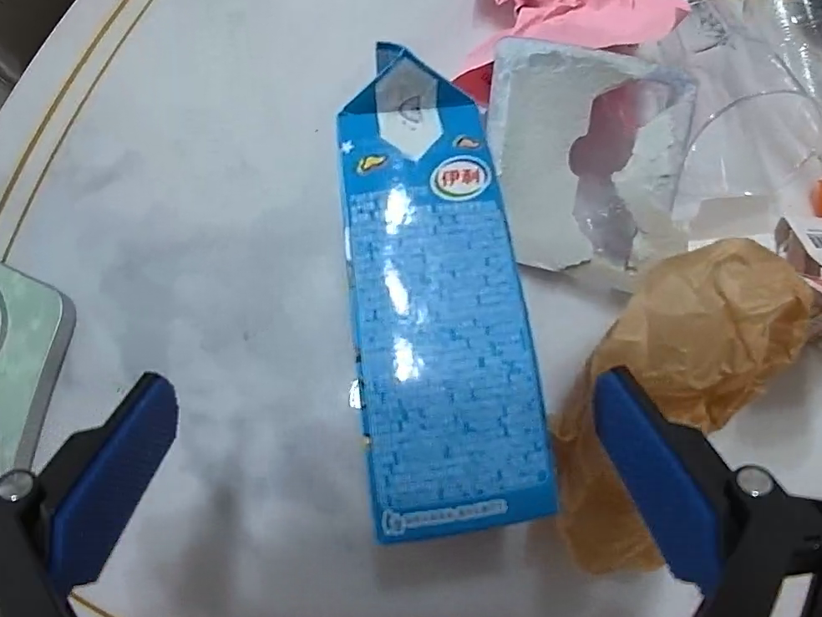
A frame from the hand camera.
Can I get the width of the blue carton? (in centimetres)
3.9

Estimate the distance that separates the marble table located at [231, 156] and the blue carton located at [438, 307]. (in centimetres)
12.9

